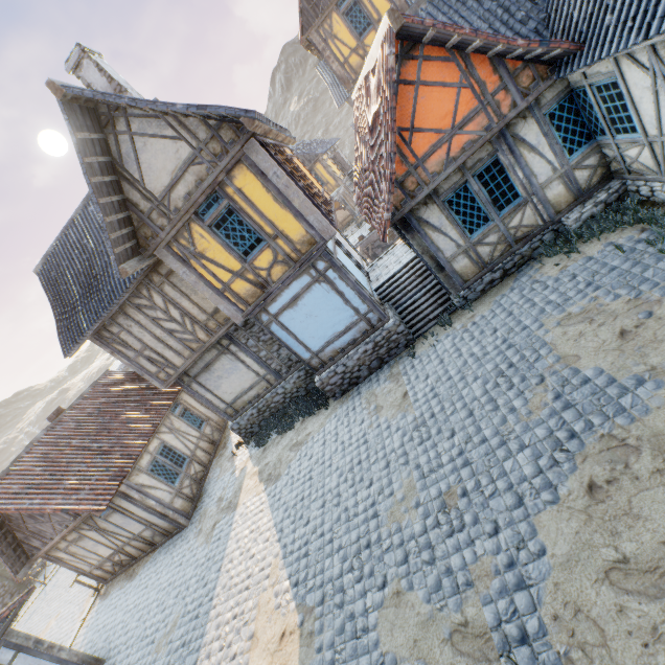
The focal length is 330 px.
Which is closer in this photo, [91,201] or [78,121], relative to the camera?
[78,121]

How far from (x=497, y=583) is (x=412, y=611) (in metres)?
1.44

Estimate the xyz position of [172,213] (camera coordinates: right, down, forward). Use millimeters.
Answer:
(-4140, -3064, 8613)

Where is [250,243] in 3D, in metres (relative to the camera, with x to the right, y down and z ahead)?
(-2.23, -2.43, 9.08)

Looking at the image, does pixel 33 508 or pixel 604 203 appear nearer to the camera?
pixel 604 203

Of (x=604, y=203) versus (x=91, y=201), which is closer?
(x=604, y=203)

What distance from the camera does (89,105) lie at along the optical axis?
7.33 metres

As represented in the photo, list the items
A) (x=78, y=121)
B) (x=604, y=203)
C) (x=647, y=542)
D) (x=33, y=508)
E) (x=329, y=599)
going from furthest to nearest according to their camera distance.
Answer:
(x=33, y=508) → (x=604, y=203) → (x=78, y=121) → (x=329, y=599) → (x=647, y=542)

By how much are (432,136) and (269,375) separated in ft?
30.8

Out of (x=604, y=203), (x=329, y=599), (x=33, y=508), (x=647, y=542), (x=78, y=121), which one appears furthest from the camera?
(x=33, y=508)

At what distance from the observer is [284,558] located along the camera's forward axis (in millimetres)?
7921

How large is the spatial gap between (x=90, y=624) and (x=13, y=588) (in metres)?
17.5

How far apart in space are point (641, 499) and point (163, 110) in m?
10.5

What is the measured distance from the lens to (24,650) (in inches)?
366

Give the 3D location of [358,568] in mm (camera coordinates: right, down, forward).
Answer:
(486, 4486, 6388)

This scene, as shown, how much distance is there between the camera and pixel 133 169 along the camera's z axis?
8172 mm

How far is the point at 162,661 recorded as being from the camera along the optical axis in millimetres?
8529

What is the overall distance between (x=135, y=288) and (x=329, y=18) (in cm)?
1576

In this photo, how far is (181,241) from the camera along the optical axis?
9.02 m

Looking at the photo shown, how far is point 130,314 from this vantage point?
35.9ft

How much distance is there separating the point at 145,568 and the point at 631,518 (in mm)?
15338

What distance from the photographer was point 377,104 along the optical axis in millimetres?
7634

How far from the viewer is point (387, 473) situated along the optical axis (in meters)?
7.47
